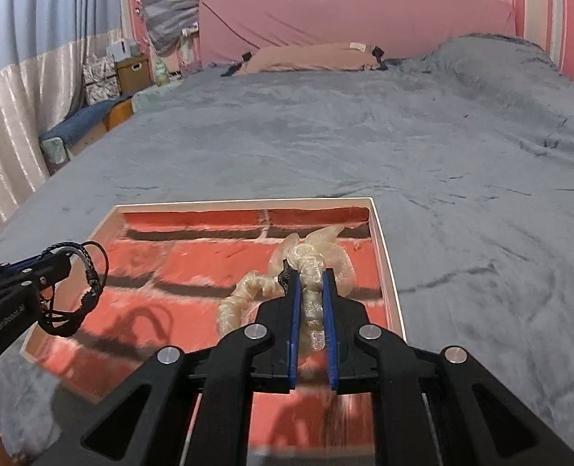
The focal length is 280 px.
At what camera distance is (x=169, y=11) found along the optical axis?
4.225ft

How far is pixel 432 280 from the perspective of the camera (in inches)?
9.32

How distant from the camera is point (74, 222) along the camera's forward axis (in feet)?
1.20

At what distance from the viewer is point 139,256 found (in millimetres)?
301

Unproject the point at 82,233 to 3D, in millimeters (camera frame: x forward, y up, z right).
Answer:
(345, -9, -315)

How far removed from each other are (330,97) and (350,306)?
2.437ft

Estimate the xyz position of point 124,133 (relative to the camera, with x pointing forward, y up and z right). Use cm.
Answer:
(68.0, 27.7, -48.2)

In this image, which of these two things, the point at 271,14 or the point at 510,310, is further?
the point at 271,14

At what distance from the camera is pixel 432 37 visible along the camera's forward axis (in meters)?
1.11

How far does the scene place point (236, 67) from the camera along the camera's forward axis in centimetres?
125.7

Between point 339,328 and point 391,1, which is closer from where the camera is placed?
point 339,328

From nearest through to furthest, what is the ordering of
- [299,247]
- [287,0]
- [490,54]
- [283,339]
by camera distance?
[283,339] < [299,247] < [490,54] < [287,0]

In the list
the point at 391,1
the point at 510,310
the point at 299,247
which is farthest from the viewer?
the point at 391,1

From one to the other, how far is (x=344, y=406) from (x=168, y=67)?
7.107 feet

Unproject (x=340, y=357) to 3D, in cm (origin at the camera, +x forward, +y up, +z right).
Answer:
(6.8, -3.3, 1.4)

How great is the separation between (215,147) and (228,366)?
0.51 m

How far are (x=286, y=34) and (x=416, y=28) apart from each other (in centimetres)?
75.1

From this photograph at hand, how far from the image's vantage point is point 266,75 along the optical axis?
1051 millimetres

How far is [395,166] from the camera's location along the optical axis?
396 mm

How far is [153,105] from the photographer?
2.895 ft

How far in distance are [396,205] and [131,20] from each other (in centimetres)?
230.7

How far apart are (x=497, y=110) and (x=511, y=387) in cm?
76.5

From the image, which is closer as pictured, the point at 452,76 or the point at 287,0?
the point at 452,76
